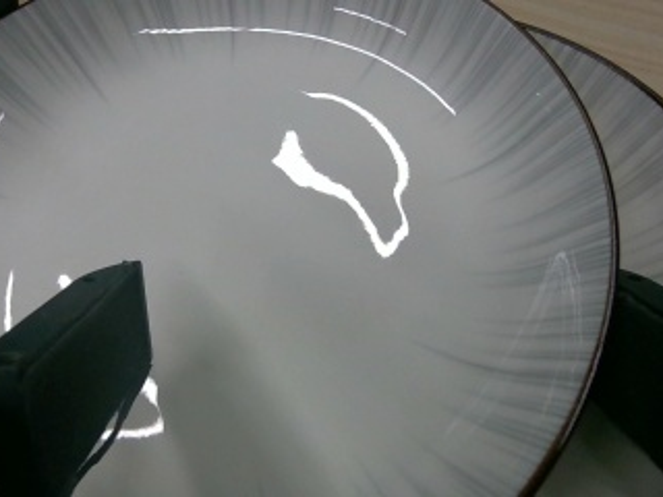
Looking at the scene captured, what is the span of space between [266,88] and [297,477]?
134 mm

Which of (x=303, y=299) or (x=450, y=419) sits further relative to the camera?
(x=303, y=299)

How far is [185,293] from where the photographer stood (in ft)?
0.42

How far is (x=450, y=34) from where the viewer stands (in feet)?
0.46

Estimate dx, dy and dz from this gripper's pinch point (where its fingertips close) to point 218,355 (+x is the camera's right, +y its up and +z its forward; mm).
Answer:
(-33, -19, 1)

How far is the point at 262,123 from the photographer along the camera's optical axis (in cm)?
16.4

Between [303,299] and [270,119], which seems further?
[270,119]

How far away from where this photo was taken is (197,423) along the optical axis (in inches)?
4.05

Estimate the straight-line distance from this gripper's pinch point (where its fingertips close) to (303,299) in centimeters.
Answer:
1.4

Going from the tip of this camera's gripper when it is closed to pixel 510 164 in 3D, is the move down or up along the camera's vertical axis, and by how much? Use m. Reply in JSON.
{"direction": "up", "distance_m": 0.030}

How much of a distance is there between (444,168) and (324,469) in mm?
88

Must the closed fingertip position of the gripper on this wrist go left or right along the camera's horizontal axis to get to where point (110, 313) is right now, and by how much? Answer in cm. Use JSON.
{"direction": "left", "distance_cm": 4.1}

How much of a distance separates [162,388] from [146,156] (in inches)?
3.62

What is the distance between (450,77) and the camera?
0.14 meters

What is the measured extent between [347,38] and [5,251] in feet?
0.47

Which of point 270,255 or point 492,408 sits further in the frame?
point 270,255

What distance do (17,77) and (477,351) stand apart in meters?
0.19

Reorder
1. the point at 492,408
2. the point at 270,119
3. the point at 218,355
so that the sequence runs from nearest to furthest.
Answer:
the point at 492,408 < the point at 218,355 < the point at 270,119

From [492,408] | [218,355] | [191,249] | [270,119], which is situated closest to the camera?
[492,408]

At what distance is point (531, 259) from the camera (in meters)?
0.10

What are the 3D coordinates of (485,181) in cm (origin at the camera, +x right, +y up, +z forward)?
(4.1, 1.8, 12.3)

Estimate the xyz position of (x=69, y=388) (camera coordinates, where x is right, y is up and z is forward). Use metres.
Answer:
(-0.038, -0.020, 0.063)

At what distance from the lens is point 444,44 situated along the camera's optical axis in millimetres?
143

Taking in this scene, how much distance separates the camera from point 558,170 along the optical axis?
0.339 feet

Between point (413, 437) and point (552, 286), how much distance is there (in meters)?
0.04

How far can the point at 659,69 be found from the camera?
0.517ft

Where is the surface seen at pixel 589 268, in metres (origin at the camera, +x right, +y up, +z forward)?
(0.051, -0.004, 0.090)
